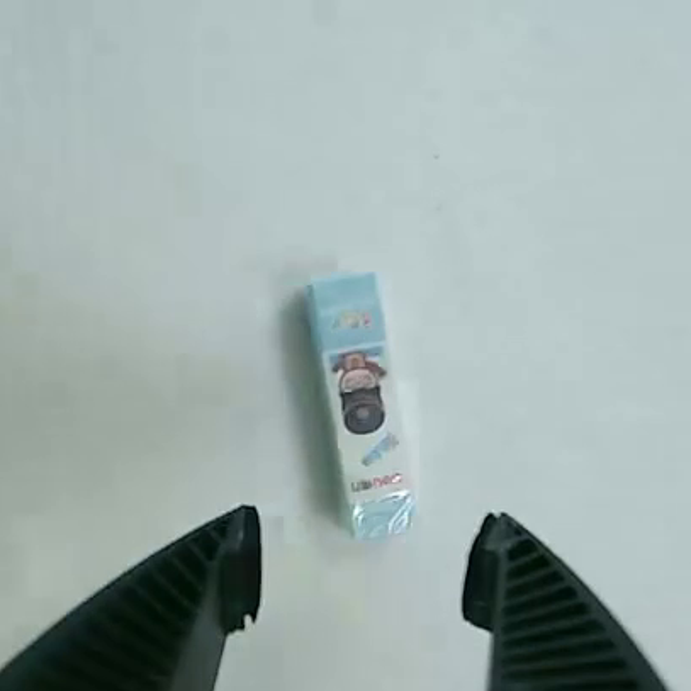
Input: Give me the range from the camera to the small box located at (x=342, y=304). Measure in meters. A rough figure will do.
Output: Its depth is about 0.19 m.
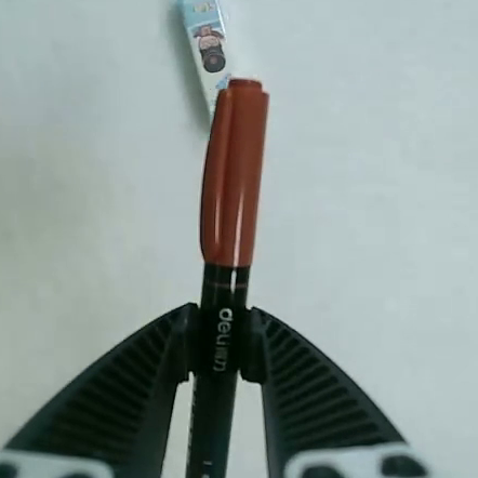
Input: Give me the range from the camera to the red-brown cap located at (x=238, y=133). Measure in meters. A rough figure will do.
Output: Its depth is about 0.12 m.
